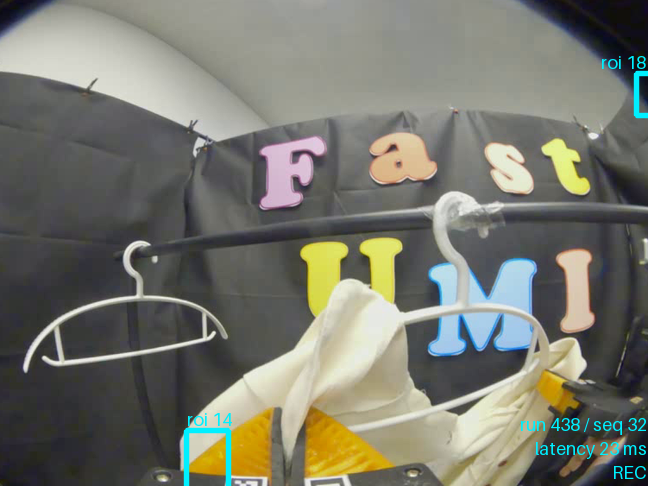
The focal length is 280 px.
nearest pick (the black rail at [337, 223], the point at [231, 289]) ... black rail at [337, 223]
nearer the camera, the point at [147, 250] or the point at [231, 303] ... point at [147, 250]
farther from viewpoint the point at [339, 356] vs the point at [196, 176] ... point at [196, 176]
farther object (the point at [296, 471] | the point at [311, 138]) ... point at [311, 138]
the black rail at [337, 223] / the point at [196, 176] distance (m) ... 1.130
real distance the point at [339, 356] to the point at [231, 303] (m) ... 0.903
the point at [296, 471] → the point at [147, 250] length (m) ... 0.401
